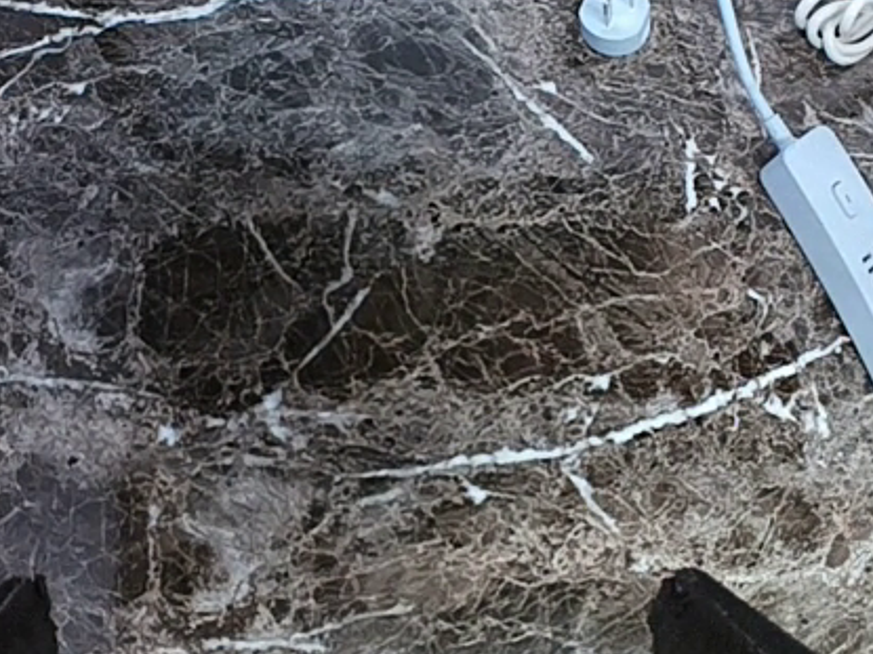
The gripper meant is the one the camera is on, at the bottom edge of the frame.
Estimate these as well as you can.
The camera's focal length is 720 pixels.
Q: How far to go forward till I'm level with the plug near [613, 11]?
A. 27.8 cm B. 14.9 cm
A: A
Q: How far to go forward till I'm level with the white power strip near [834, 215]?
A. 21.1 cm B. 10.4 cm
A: A
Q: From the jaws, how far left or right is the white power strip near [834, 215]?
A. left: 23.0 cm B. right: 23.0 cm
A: B
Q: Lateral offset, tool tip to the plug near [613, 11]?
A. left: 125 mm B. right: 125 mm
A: B
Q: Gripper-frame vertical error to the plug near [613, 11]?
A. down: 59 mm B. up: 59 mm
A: B
